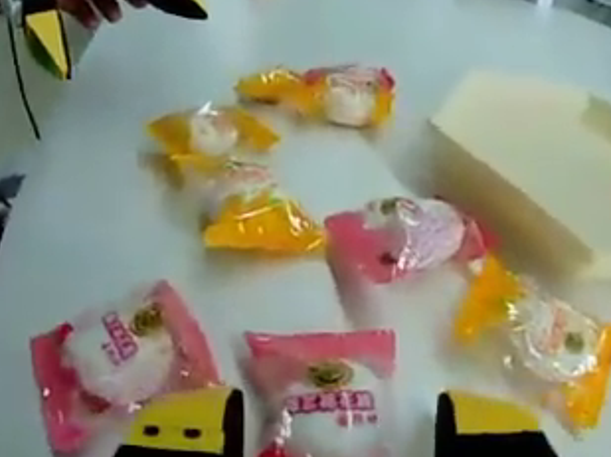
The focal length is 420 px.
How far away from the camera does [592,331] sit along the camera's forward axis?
12.8cm

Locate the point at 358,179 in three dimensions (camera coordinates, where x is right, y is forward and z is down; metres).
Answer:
(0.029, 0.225, -0.027)

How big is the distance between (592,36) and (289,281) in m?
0.889

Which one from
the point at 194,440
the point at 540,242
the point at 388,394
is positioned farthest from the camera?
the point at 540,242

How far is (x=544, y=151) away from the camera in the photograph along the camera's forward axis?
0.251 meters

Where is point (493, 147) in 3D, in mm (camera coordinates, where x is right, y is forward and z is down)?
(120, 245, -51)

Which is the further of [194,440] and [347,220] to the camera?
[347,220]

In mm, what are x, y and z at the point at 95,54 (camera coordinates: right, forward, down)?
(-230, 381, -182)

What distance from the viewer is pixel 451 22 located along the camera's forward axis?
1.755 feet

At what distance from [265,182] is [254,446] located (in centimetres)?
10.9

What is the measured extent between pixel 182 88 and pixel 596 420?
1.104 ft

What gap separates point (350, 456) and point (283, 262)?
0.092 metres

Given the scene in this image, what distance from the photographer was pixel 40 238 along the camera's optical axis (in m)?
0.179

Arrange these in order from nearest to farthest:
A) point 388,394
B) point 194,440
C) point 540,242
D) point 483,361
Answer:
point 194,440 → point 388,394 → point 483,361 → point 540,242

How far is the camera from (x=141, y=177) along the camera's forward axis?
21.9cm

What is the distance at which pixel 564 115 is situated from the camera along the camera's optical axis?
0.283 meters

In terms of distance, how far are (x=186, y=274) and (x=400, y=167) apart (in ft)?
0.444

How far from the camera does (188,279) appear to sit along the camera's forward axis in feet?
0.547

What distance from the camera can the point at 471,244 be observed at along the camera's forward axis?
17.0 centimetres

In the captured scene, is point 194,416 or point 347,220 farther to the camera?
point 347,220

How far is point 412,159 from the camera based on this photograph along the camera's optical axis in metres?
0.242

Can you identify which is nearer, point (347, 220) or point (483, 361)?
point (483, 361)

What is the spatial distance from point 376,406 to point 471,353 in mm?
51
